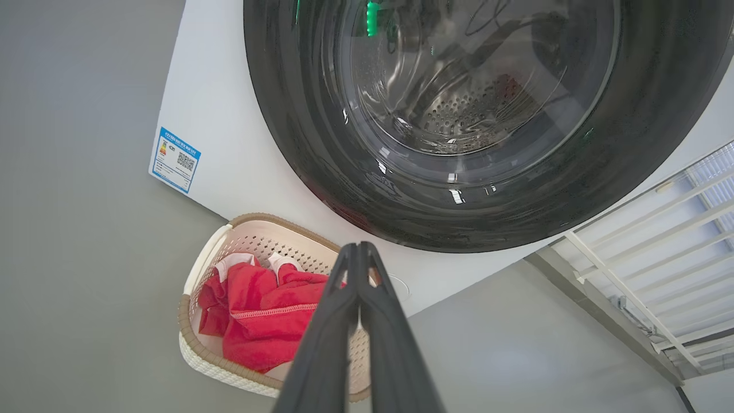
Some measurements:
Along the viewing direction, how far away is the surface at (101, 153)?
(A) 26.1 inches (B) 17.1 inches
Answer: B
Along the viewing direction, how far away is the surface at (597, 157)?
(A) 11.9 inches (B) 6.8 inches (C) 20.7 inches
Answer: A
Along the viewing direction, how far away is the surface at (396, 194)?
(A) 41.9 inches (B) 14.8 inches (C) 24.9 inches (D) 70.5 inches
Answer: B
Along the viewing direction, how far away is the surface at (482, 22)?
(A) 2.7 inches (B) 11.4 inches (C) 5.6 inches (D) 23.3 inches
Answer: B
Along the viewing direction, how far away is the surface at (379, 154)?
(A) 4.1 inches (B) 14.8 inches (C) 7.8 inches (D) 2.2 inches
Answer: B
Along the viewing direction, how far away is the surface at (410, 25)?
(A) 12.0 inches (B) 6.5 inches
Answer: A
